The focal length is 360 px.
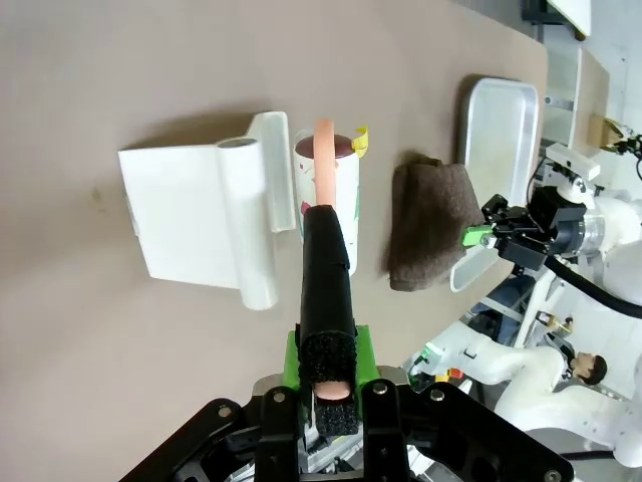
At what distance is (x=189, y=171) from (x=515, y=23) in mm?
3587

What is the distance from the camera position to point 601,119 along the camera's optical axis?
192.3 centimetres

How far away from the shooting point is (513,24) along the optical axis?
2.46 m

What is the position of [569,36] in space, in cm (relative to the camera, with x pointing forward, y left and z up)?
(260.5, -247.6, 228.7)

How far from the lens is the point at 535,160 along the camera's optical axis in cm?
75.9

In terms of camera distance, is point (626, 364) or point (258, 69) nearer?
point (258, 69)

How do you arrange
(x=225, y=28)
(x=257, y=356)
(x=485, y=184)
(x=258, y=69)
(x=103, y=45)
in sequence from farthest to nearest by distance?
(x=485, y=184) > (x=257, y=356) > (x=258, y=69) > (x=225, y=28) > (x=103, y=45)

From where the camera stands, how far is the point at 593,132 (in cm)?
177.9

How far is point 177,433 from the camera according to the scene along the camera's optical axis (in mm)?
93

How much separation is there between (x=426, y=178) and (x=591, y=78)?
1.99m

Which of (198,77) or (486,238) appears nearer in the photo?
(198,77)

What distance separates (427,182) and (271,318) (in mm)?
232

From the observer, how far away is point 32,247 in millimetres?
193

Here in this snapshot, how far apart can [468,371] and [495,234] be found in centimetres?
60.9

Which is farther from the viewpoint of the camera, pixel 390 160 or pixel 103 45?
pixel 390 160

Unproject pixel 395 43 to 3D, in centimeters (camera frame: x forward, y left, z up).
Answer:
(34.4, -7.4, 23.7)

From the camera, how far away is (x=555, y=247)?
0.38 meters

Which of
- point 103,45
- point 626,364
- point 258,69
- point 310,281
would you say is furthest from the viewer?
point 626,364

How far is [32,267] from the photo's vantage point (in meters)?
0.20

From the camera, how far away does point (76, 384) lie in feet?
0.81

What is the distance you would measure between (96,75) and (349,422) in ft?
0.82

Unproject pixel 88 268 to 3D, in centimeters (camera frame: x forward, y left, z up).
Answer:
(22.9, 17.7, -0.6)

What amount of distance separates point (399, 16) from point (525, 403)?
0.83 m
